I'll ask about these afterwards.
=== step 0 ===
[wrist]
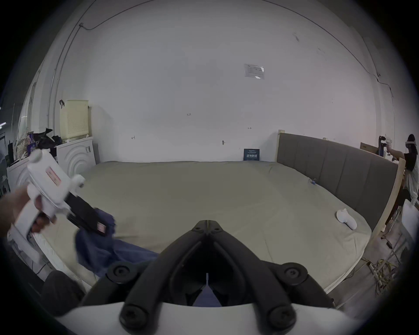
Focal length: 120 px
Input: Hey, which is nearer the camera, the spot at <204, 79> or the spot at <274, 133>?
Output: The spot at <204, 79>
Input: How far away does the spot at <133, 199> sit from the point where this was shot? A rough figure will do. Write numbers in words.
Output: Fifty-three centimetres
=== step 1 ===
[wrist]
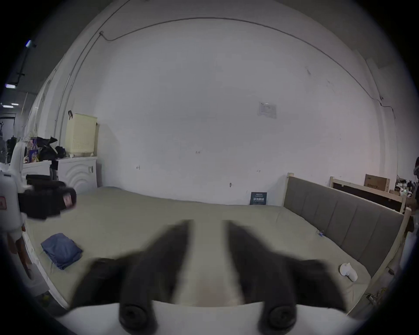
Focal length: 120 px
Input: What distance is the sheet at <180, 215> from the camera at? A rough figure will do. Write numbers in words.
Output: Eighty-four centimetres
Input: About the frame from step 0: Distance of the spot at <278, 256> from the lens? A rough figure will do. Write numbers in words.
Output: Twenty-six centimetres
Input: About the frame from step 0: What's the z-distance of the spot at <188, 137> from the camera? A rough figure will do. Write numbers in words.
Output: One hundred twenty centimetres
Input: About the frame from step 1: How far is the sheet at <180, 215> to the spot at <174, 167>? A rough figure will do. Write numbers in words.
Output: Fifty-one centimetres
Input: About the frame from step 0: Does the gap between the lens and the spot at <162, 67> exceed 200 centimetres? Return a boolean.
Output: False
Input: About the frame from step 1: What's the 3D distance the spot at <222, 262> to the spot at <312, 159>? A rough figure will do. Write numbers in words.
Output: One hundred forty-seven centimetres
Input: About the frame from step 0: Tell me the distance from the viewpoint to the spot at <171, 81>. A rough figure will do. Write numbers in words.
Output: One hundred two centimetres
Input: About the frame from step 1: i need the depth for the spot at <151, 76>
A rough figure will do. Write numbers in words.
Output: One hundred nine centimetres
